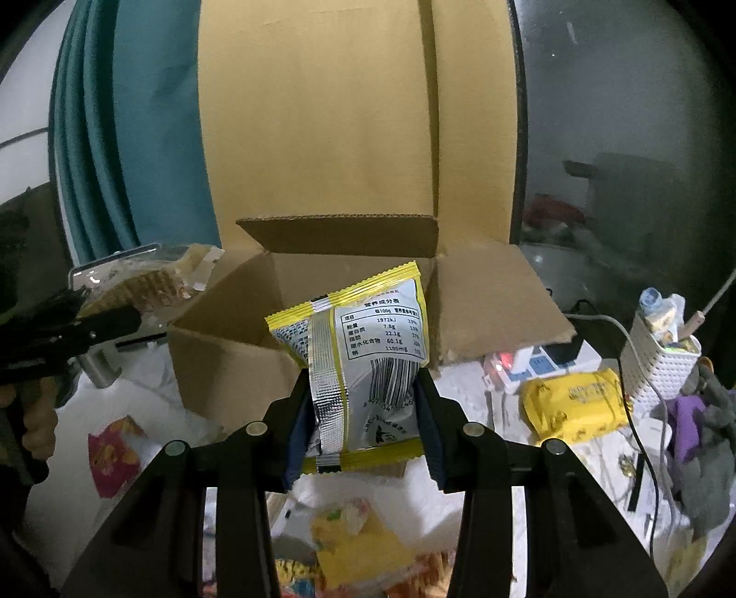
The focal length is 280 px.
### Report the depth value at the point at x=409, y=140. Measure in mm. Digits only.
317

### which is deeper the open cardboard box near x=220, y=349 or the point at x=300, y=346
open cardboard box near x=220, y=349

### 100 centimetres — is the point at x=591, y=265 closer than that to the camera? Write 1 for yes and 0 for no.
1

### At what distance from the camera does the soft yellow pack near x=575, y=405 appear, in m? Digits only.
0.214

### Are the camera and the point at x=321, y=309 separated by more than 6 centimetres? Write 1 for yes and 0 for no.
1

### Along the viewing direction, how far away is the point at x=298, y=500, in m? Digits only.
0.215

